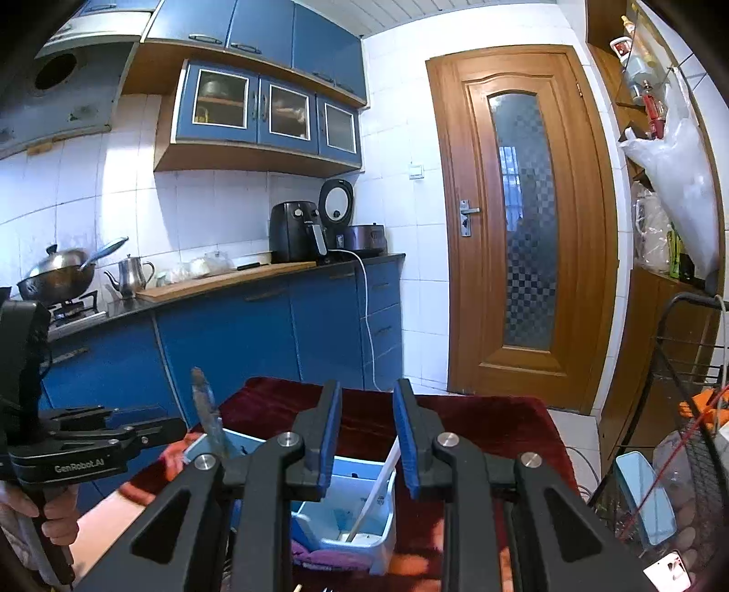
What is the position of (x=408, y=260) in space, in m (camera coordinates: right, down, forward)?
(0.241, -0.307, 1.517)

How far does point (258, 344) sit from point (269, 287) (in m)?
0.190

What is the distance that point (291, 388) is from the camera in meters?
0.535

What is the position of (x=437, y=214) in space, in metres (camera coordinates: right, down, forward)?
(0.374, -0.525, 1.348)

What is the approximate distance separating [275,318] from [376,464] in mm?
780

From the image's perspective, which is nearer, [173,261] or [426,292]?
[173,261]

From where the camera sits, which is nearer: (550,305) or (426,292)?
(550,305)

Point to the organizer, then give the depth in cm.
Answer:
(365, 515), 19.6 cm

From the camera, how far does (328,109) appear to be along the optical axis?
1206mm

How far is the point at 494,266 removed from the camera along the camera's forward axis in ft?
4.041

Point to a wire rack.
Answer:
(684, 410)

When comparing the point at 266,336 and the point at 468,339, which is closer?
the point at 266,336

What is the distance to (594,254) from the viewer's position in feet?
3.029

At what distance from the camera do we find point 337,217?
153.5 cm

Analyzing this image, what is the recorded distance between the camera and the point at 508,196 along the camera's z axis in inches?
43.25

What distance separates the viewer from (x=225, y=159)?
98.6cm

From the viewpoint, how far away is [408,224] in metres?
1.461

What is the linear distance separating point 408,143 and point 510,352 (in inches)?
48.90

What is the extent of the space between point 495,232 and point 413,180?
52.2 cm

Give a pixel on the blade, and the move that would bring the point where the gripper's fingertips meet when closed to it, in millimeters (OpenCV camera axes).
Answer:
(207, 410), offset (-158, 57, 106)

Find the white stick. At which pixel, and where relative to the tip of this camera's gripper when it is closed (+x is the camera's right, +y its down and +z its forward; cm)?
(384, 471), offset (1.3, 8.0, 5.7)
